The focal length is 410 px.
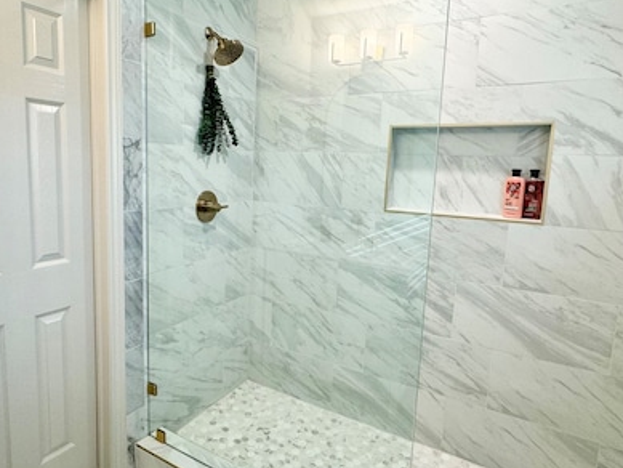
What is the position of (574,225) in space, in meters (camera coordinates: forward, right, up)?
(1.67, 0.98, 0.04)

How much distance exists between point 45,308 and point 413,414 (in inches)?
59.3

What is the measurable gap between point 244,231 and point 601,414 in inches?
67.0

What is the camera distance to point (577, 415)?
176 centimetres

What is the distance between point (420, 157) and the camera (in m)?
1.95

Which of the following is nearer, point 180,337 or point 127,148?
point 127,148

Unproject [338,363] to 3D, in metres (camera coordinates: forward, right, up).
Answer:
(2.11, 0.12, -0.64)

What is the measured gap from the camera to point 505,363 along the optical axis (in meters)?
1.83

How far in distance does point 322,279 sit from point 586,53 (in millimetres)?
1408

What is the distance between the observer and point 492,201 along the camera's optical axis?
184 centimetres

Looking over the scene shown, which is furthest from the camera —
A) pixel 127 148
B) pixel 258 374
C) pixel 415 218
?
pixel 258 374

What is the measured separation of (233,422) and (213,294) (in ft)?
2.07

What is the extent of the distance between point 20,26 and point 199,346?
1.56m

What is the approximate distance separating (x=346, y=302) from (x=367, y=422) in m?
0.57

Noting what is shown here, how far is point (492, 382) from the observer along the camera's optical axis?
1860 millimetres

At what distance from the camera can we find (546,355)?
1767 mm

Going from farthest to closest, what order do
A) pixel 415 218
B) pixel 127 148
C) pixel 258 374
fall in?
pixel 258 374 > pixel 415 218 > pixel 127 148

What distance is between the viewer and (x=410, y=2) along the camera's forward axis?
5.82 feet

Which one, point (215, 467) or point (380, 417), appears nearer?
point (215, 467)

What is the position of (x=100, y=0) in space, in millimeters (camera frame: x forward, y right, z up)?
(1364, -763, 837)

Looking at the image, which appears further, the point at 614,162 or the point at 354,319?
the point at 354,319

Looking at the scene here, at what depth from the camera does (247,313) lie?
2316 millimetres
